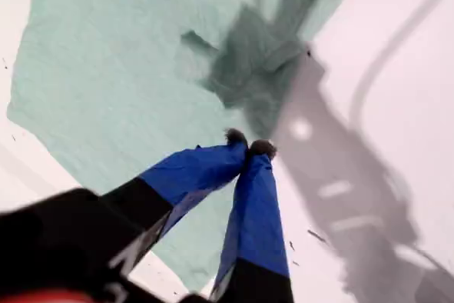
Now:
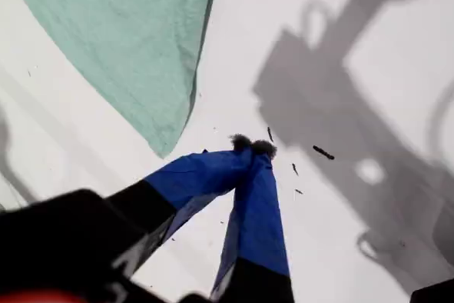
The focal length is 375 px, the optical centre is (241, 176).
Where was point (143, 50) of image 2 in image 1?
[140, 136]
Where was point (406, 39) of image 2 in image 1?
[378, 153]
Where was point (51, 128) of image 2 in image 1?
[35, 191]
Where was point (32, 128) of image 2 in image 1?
[12, 190]
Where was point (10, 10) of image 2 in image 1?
out of view
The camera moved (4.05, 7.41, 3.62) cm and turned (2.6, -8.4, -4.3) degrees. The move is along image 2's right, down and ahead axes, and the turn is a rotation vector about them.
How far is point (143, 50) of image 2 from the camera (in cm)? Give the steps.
In image 1: (140, 136)
Lens distortion: small
Without the rotation = (140, 136) rotated by (-2.6, 8.4, 4.3) degrees = (200, 149)
Disparity in y = 149 − 50 = 99 px
Pixels from centre = 149 − 176 = -27 px
Depth = (focal length × move down − pixels from centre × move ahead) ÷ disparity = (375 × 7.41 − (-27) × 3.62) ÷ 99 = (2778.75 − (-97.74)) ÷ 99 = 2876.49 ÷ 99 = 29.1 cm
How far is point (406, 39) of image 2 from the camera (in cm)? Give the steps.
In image 1: (378, 153)
Lens distortion: small
Without the rotation = (378, 153) rotated by (-2.6, 8.4, 4.3) degrees = (445, 182)
Disparity in y = 182 − 39 = 143 px
Pixels from centre = 182 − 176 = 6 px
Depth = (focal length × move down − pixels from centre × move ahead) ÷ disparity = (375 × 7.41 − 6 × 3.62) ÷ 143 = (2778.75 − 21.72) ÷ 143 = 2757.03 ÷ 143 = 19.3 cm
